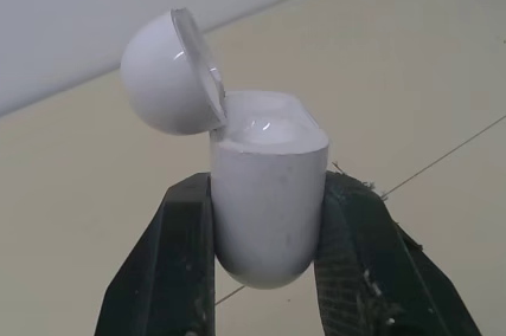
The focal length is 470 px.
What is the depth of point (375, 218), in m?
0.073
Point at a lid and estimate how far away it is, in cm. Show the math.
Pixel: (170, 73)
Edge pixels: (150, 22), (191, 134)
Apparent span = √((191 - 150)² + (134 - 22)²) = 119 px
Real span ≈ 2.0 cm
Distance from the camera = focal length × real span / apparent span = 470 × 2.0 / 119 = 7.9 cm
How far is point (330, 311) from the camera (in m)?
0.077
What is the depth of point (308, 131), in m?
0.081
